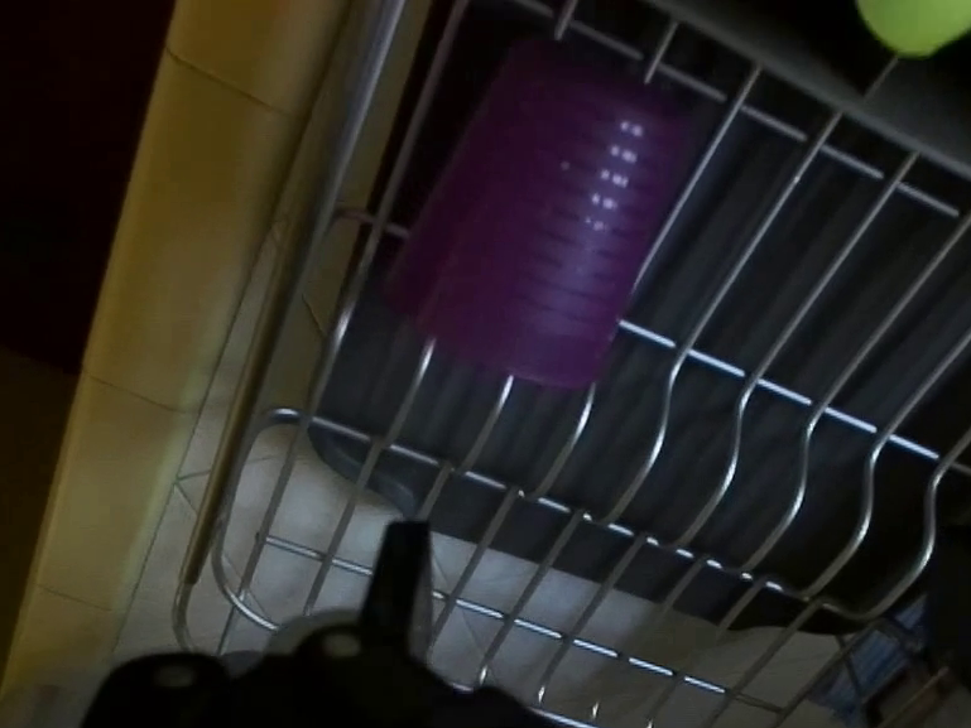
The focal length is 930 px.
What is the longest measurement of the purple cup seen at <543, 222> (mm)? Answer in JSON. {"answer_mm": 108}
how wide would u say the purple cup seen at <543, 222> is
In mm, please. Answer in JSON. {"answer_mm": 74}
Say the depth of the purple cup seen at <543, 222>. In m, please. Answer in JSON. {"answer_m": 0.293}
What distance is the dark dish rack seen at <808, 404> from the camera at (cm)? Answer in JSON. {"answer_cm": 36.7}
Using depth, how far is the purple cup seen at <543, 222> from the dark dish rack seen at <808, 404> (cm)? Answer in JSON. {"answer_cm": 14.2}
